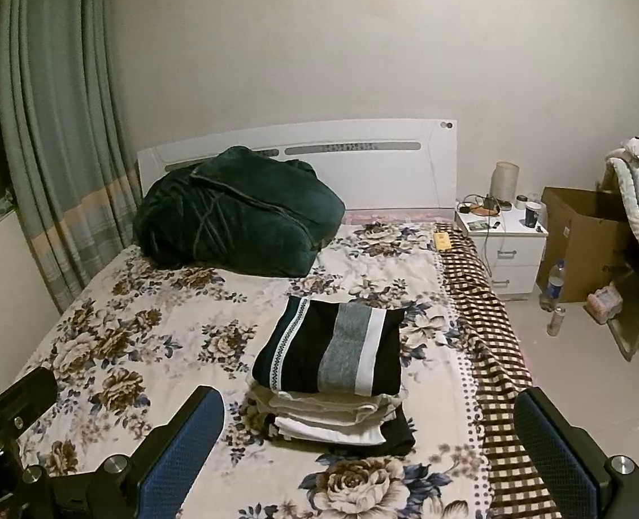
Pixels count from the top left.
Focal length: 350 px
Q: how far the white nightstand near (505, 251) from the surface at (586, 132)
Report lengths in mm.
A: I get 938 mm.
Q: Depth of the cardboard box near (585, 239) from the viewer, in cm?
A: Estimated at 142 cm.
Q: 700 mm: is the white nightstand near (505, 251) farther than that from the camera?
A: Yes
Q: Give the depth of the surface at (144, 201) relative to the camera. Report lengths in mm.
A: Estimated at 1756 mm.
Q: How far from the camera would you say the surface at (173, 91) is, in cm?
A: Close to 169 cm.
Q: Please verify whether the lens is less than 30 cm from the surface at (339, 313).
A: No
